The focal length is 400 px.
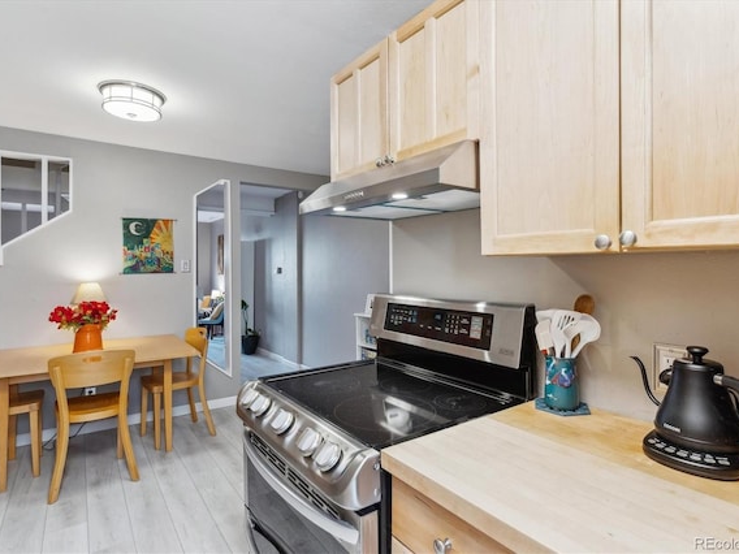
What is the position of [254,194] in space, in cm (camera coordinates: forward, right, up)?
(518, -151, 108)

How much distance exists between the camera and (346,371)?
167 cm

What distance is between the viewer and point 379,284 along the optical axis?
12.9 feet

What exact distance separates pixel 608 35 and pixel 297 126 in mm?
2334

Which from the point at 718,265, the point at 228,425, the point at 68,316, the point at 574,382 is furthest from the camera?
the point at 228,425

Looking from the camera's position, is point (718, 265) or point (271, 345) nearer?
point (718, 265)

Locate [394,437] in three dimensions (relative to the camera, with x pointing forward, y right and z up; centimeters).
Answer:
(100, 6, -40)

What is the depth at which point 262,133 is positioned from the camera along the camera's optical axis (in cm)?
300

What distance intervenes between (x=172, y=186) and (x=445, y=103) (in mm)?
3000

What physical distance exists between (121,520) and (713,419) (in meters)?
2.47

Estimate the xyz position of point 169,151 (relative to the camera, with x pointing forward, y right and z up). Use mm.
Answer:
(3416, -1735, 1088)

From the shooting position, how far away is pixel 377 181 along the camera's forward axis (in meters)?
1.25

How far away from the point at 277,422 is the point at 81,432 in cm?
283

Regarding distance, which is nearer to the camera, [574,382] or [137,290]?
[574,382]

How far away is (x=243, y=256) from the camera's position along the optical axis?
6533 mm

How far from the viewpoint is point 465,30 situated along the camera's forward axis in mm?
1149

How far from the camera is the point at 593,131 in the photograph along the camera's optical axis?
88 centimetres

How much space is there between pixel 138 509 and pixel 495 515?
2183mm

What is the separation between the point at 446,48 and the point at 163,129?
8.09 feet

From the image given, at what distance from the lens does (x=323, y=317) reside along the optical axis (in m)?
4.68

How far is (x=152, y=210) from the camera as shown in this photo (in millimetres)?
3373

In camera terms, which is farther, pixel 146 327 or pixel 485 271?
pixel 146 327

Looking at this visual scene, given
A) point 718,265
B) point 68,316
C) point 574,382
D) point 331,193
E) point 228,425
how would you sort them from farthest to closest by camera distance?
point 228,425 > point 68,316 > point 331,193 > point 574,382 > point 718,265
